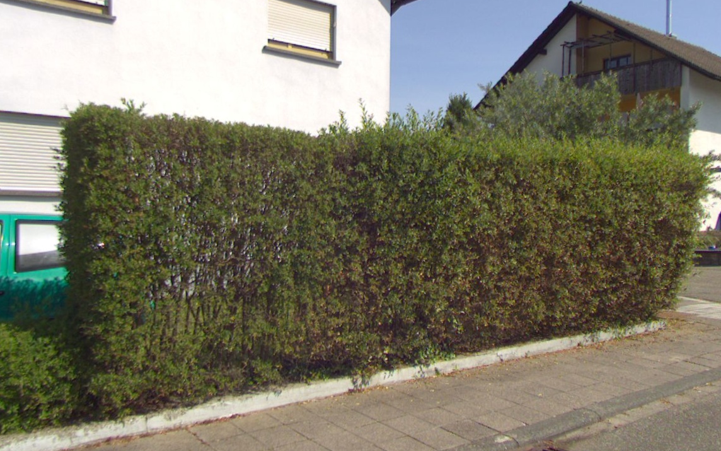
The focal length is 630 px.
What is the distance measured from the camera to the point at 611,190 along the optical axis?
7.18 metres

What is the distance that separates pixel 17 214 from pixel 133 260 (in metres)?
1.83

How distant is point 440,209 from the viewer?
18.2 ft

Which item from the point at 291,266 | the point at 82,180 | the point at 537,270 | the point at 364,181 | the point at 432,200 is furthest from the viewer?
the point at 537,270

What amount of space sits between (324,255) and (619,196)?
4.01 m

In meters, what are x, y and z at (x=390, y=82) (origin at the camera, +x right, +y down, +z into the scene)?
(0.66, -3.10, 14.12)

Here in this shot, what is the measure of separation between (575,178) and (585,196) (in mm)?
281

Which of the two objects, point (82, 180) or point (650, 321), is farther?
point (650, 321)

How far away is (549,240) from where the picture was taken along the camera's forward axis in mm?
6631

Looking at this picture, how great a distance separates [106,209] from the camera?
3.84 meters

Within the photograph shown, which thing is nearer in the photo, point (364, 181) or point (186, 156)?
point (186, 156)

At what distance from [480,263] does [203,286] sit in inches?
108

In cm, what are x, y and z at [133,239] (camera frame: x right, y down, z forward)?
(-153, 9, 413)

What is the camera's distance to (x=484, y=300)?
6.51m

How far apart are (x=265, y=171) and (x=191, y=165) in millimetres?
597

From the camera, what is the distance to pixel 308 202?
15.5 feet

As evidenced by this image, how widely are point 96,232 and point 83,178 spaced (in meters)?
0.34

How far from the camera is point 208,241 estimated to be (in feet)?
14.5

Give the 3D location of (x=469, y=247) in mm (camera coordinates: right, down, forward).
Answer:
(1027, 202, 6029)

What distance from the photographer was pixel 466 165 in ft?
19.0

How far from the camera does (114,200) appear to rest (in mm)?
3868

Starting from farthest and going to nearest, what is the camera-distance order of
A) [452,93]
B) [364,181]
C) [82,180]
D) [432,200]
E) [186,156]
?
[452,93]
[432,200]
[364,181]
[186,156]
[82,180]

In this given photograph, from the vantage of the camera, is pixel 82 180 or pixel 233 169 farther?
pixel 233 169
